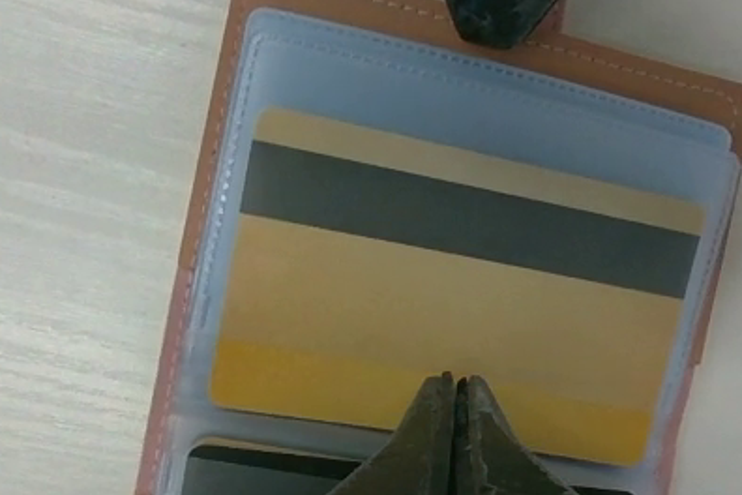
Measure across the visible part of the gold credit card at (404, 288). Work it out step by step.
Actual span ≈ 8.3 cm
Opposite edges: (234, 254), (671, 342)
Span in pixels = √((671 - 234)² + (342 - 254)²) = 446 px
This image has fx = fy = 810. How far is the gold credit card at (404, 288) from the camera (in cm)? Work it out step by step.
Distance = focal length × actual span / span in pixels = 810 × 8.3 / 446 = 15.1 cm
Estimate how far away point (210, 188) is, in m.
0.143
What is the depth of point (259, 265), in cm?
13.8
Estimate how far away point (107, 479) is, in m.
0.147
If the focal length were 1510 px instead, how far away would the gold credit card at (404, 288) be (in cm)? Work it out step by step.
Distance = focal length × actual span / span in pixels = 1510 × 8.3 / 446 = 28.1 cm
